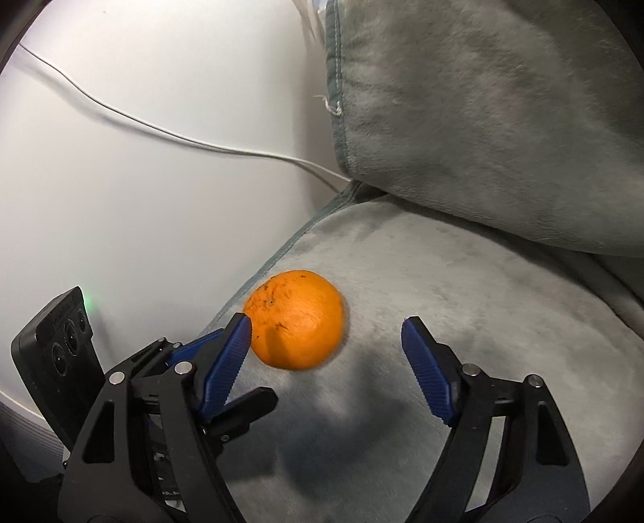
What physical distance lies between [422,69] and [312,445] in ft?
0.803

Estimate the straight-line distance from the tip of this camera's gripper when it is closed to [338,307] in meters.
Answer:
0.027

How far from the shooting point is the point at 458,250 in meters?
0.166

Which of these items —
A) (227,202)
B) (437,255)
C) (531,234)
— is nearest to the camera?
(531,234)

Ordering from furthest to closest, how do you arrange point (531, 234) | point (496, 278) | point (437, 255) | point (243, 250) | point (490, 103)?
point (243, 250), point (437, 255), point (496, 278), point (531, 234), point (490, 103)

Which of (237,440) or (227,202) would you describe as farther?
(227,202)

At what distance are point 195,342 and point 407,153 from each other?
0.712ft

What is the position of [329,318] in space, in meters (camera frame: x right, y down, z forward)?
(0.003, 0.038, 0.145)

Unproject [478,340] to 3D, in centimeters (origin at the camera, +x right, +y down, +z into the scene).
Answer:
(9.5, 5.3, 12.4)

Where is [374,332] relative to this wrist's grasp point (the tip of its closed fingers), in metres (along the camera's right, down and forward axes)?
(0.033, 0.016, 0.030)

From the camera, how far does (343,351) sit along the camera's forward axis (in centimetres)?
16.1

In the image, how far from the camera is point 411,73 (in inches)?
4.59

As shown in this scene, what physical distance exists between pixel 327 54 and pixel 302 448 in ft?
0.901

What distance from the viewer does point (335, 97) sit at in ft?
0.502

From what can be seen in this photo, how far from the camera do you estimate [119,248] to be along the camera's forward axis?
0.153 meters

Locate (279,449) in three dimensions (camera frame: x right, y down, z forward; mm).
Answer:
(-30, 133, 128)

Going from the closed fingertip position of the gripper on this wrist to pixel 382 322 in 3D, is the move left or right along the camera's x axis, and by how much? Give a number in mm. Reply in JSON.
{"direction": "right", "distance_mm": 39}

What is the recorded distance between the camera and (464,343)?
0.420 feet

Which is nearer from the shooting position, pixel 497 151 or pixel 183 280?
pixel 497 151

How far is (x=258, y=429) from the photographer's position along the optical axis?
143 millimetres

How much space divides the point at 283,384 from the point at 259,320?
2.30 inches

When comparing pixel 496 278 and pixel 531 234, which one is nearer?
pixel 531 234

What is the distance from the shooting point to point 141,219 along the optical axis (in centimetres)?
15.9

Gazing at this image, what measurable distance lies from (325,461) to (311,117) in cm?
27.6

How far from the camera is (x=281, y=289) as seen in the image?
15.0 centimetres

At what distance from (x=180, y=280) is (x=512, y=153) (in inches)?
10.67

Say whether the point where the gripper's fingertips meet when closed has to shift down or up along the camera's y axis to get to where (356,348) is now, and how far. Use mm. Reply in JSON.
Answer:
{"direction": "down", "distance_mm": 27}
